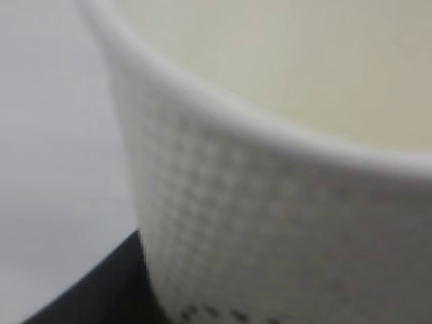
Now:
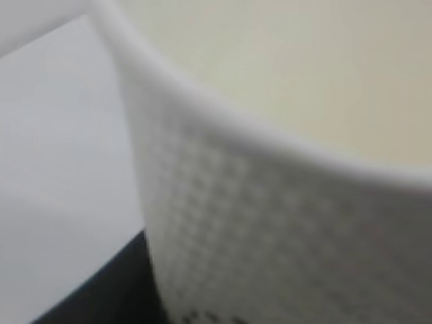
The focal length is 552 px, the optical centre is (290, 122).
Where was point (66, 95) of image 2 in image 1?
out of view
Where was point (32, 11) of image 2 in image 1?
out of view
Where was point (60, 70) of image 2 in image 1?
out of view
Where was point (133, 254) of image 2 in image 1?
on the gripper
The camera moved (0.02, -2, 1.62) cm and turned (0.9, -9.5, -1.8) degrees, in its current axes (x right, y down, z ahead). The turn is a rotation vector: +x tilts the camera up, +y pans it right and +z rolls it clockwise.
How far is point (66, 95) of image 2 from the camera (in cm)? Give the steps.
Match in image 1: out of view, so can't triangulate
Depth by eye ≈ 51.2 cm
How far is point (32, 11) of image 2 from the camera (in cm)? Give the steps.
Match in image 1: out of view, so can't triangulate
Depth by eye ≈ 60.3 cm
